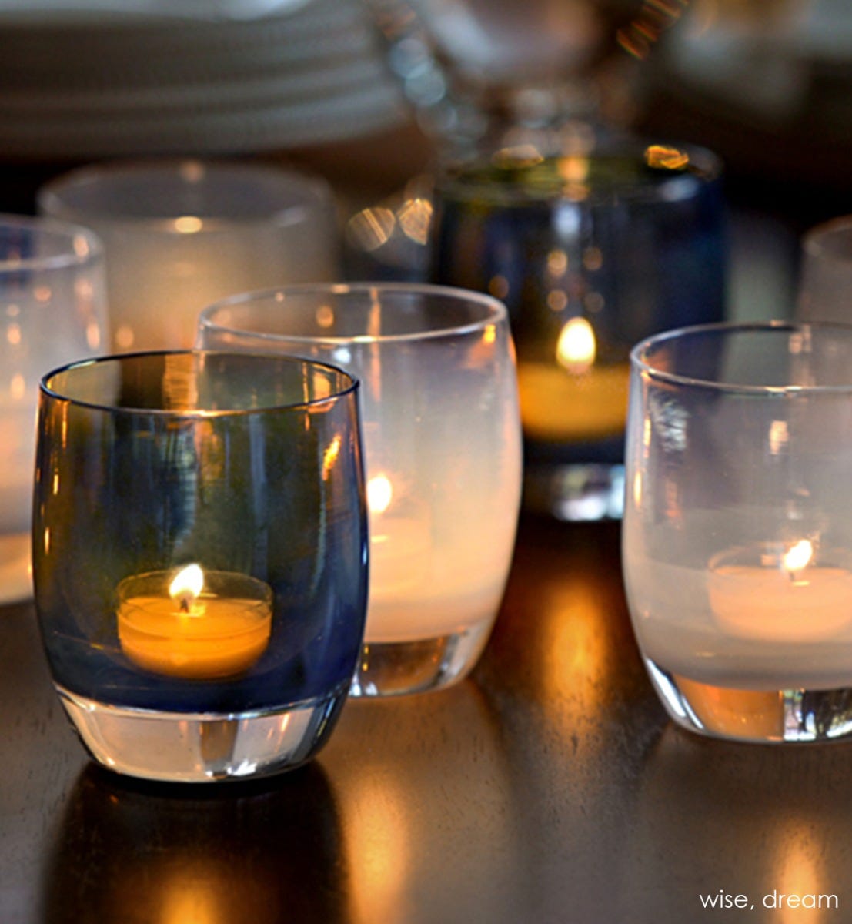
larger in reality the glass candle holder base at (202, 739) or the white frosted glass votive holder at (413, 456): The white frosted glass votive holder.
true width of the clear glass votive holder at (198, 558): 8 cm.
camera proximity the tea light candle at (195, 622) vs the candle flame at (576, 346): The tea light candle.
